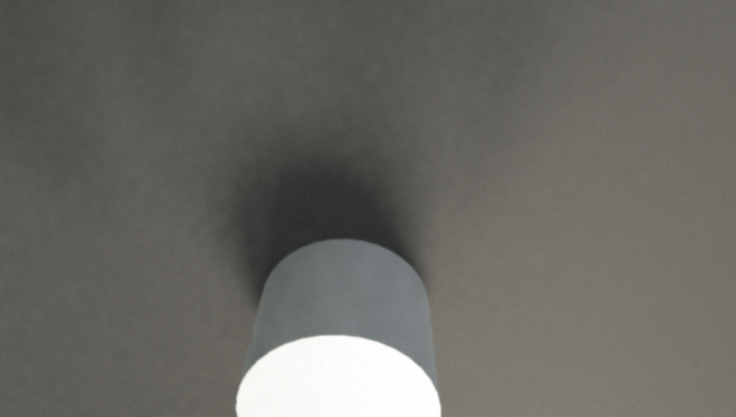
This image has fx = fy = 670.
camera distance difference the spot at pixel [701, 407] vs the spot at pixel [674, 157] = 43 mm.
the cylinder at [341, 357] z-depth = 153 mm.
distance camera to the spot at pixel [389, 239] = 184 mm.
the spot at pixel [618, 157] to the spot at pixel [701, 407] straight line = 94 mm.
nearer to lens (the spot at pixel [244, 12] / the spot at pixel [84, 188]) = The spot at pixel [244, 12].
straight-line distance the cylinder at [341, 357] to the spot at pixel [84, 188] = 83 mm.
